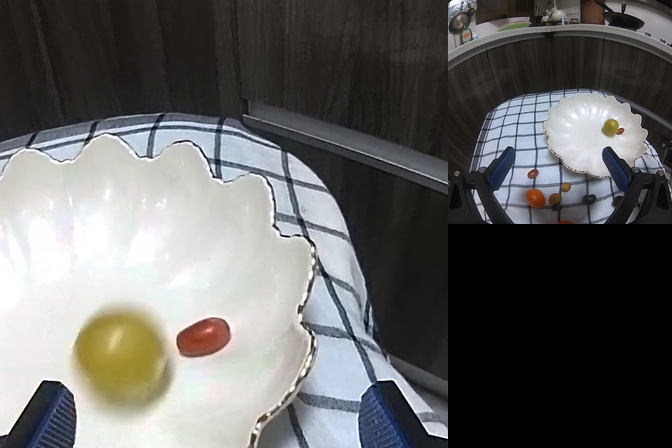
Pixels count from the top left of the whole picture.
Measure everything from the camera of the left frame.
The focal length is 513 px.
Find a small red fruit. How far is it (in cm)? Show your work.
Location: (202, 336)
Opposite edges: (178, 349), (229, 327)
Apparent size = sqrt((229 - 178)^2 + (349 - 327)^2) = 56 px
Physical size: about 3.1 cm
Distance = focal length * physical size / apparent size = 513 * 3.1 / 56 = 28.4 cm
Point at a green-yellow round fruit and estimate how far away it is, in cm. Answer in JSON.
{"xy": [122, 352], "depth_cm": 24.2}
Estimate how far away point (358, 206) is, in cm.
58.8
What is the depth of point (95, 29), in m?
0.67
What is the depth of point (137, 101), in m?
0.71
